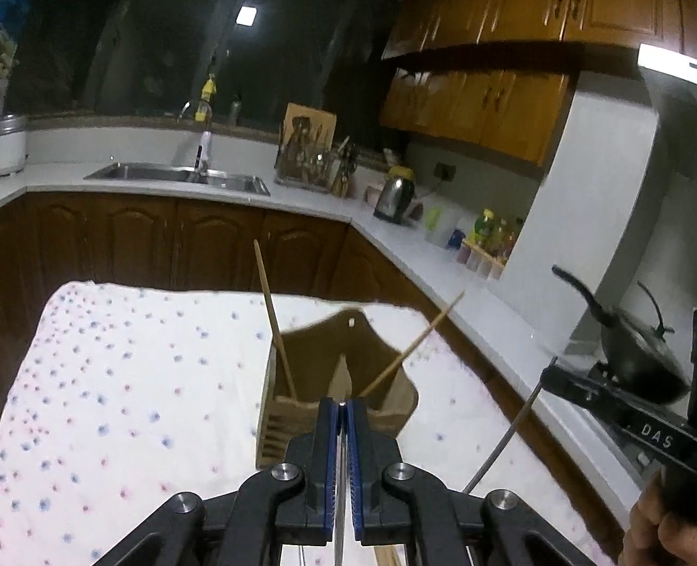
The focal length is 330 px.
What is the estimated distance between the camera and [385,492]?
0.068 meters

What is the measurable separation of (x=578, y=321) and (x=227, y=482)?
3.098ft

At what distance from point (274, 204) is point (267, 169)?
56.4cm

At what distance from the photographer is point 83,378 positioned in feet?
1.070

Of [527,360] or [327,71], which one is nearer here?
[527,360]

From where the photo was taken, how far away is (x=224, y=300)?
59.6 centimetres

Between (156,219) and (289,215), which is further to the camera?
(289,215)

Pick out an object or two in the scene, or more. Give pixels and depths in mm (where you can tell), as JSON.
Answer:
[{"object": "sink", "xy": [176, 172], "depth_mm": 1389}, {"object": "black pan", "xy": [642, 365]}, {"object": "wooden utensil holder", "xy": [342, 386], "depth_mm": 309}, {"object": "thin metal utensil handle", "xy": [340, 536]}]

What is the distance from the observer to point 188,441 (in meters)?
0.318

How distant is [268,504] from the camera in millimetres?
58

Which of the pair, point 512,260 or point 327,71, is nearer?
point 512,260

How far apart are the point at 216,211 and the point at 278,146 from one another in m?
0.681

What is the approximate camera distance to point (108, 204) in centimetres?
101.2

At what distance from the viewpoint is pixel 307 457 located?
0.081 metres

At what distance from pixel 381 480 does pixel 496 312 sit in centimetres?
93.9

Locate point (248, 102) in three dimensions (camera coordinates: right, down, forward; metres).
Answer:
(-0.558, -1.052, 1.635)

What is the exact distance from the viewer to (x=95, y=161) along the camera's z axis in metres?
1.300

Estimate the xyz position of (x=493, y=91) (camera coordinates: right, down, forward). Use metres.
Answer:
(0.573, -0.782, 1.070)
